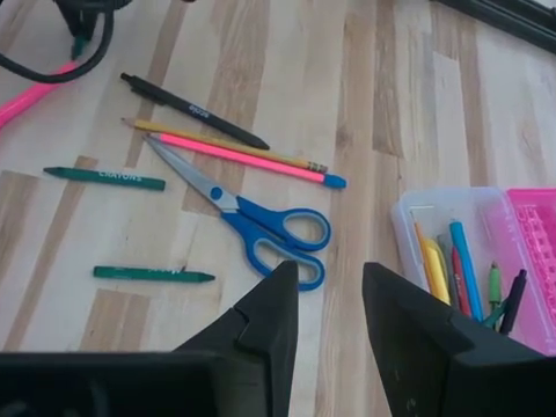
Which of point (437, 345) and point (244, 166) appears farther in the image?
point (244, 166)

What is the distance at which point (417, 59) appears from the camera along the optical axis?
0.478m

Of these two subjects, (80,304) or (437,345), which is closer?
(437,345)

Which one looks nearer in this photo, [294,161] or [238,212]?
[238,212]

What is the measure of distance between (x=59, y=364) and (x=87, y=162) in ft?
1.006

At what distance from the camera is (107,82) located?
1.108 feet

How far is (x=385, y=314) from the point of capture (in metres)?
0.085

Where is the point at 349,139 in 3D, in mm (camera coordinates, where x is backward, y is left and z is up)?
(-398, -76, 73)

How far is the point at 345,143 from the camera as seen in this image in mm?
395

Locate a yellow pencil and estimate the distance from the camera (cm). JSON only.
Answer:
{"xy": [191, 136], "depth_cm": 33.7}

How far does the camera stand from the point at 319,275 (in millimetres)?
322

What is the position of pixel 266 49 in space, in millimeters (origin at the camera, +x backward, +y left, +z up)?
(-407, 11, 171)

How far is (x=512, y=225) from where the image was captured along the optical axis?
1.238 ft

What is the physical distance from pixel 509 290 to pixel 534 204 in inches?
5.12

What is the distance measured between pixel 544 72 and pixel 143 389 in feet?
2.346

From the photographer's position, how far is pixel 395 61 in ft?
1.521

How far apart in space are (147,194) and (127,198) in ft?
0.051

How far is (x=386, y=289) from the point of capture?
0.278 feet
